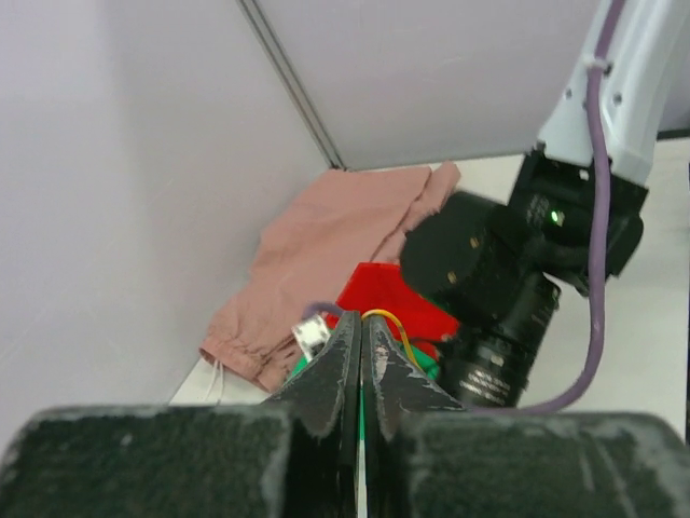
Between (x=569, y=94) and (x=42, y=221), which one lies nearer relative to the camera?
(x=569, y=94)

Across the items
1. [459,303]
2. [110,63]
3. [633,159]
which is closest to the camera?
[459,303]

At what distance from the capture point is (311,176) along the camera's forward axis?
42.85 inches

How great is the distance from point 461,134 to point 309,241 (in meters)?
0.38

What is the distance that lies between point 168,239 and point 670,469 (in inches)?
32.98

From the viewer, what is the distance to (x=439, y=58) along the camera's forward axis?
84.3 cm

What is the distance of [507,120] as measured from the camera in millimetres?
871

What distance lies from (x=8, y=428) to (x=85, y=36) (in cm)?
55.6

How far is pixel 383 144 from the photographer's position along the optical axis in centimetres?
105.0

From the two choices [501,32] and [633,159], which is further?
[501,32]

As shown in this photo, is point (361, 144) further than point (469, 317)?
Yes

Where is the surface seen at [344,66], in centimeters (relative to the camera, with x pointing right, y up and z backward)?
(0.0, 39.0, -94.4)

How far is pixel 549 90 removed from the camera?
2.612 feet

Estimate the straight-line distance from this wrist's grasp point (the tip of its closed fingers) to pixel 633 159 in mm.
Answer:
229

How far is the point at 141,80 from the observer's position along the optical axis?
767mm

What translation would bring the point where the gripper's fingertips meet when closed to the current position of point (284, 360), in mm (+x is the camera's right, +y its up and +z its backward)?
(-93, -129, -531)

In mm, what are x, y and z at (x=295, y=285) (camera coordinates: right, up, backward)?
(-81, -44, -786)

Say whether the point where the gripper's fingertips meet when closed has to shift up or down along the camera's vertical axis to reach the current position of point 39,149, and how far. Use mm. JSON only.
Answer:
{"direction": "up", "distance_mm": 168}

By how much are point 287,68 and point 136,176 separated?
417 mm

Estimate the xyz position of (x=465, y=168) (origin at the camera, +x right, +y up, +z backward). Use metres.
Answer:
(0.225, 0.168, -0.862)

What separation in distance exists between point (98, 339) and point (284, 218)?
40.2 centimetres

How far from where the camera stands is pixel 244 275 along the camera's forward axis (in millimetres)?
932

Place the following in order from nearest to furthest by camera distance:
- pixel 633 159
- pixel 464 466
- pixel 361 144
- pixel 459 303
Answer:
1. pixel 464 466
2. pixel 459 303
3. pixel 633 159
4. pixel 361 144

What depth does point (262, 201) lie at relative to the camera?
97.1cm

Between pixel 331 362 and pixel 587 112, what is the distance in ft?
0.87

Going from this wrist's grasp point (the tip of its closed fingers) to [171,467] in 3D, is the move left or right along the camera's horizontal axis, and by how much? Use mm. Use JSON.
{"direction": "left", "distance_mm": 17}

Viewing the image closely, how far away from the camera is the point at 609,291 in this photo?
0.55m
